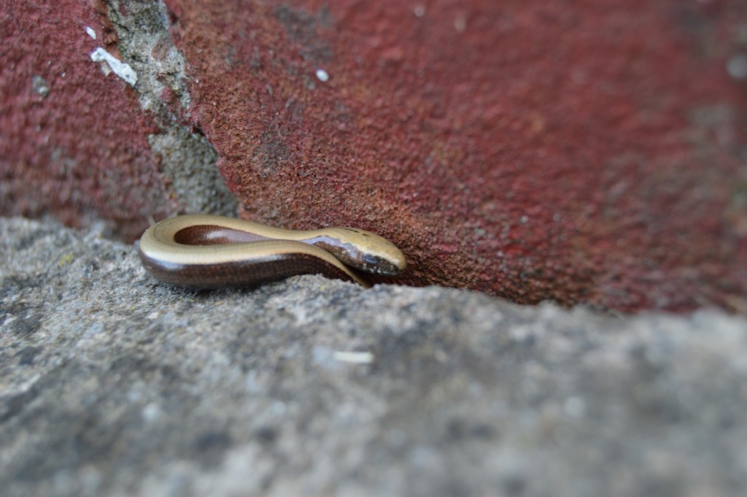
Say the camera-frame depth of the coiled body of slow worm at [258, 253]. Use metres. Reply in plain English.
0.077 metres.
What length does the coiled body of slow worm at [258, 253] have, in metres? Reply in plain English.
My estimate is 0.034 metres.
